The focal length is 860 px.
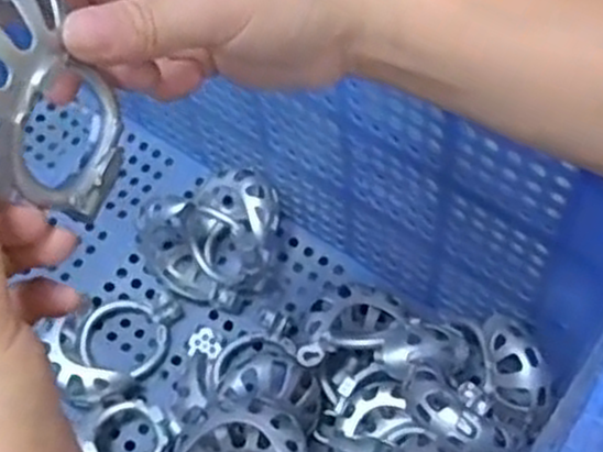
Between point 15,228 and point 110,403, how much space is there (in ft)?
1.09

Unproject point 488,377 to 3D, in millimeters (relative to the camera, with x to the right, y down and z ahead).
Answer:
(113, 92, 518)

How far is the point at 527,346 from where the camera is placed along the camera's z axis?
51.0 cm

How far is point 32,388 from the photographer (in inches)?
9.72

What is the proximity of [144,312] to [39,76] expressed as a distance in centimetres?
38.4

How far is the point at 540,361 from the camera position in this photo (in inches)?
20.08

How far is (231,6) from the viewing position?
0.936ft

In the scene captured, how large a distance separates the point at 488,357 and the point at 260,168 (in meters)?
0.21

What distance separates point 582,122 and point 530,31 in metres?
0.04

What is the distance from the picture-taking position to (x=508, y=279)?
0.51 m

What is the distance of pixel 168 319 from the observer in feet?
2.04

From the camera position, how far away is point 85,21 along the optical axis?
0.28m

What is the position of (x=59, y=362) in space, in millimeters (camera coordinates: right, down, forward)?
(-163, 92, 579)

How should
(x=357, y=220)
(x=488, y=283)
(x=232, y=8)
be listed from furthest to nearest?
(x=357, y=220) → (x=488, y=283) → (x=232, y=8)

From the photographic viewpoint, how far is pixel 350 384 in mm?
552

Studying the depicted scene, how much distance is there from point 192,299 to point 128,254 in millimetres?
68

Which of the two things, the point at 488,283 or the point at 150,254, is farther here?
the point at 150,254

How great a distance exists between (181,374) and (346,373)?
12.3cm

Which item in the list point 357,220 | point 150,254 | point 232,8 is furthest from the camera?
point 150,254

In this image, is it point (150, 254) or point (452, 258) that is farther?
point (150, 254)

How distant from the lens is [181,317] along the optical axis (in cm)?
62.3

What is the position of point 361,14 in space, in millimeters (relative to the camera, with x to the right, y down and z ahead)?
(21, -73, 299)
